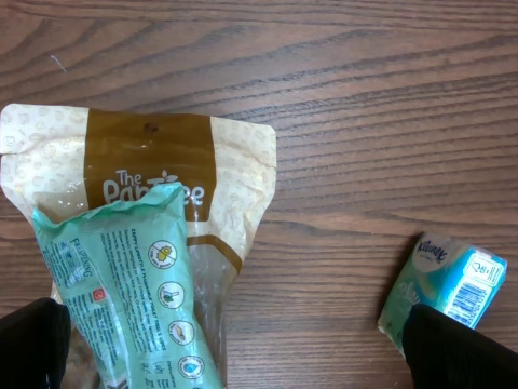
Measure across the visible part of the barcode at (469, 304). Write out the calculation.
True size ≈ 1.5 cm
Endpoints: (456, 297), (480, 310)
Apparent size = √((480 - 456)² + (310 - 297)²) = 27 px
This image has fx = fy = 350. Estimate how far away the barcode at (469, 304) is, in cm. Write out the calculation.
Depth = focal length × true size / apparent size = 350 × 1.5 / 27 = 19.4 cm
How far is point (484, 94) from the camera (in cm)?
23.6
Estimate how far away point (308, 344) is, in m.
0.242
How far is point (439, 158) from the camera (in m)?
0.238
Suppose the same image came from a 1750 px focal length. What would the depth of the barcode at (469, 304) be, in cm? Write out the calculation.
Depth = focal length × true size / apparent size = 1750 × 1.5 / 27 = 97.2 cm
